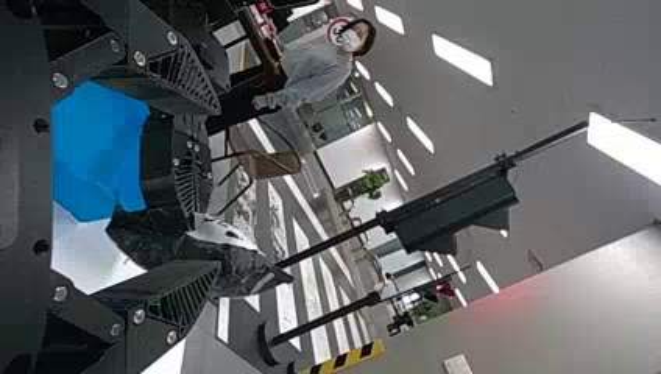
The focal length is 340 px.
For this image, determine the depth of the surface at (268,198). Report lengths in meters. Roughly is fine. Digits only.

4.2

Does the surface at (84,220) lie farther from the camera than the surface at (441,28)?

No.

By how much does the camera's distance to the surface at (471,94) exceed its distance to the surface at (579,190)? Report lengths in meters. Roughly is fine. Digits only.

1.1

Camera distance of the surface at (440,222)? Report lengths in meters. Roughly is fine. Digits only.

1.9

Say how far the surface at (268,198) is from the surface at (84,220). Report lengths in meters. Roughly is fine. Digits only.

3.8

